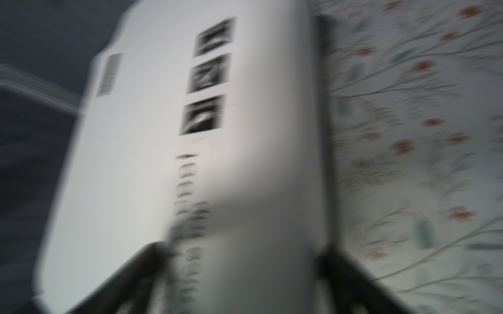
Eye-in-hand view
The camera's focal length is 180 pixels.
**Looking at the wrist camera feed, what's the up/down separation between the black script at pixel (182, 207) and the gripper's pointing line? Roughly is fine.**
Up by 16 mm.

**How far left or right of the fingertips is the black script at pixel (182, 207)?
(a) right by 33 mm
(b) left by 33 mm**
b

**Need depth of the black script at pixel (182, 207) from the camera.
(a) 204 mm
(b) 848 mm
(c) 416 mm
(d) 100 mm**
d

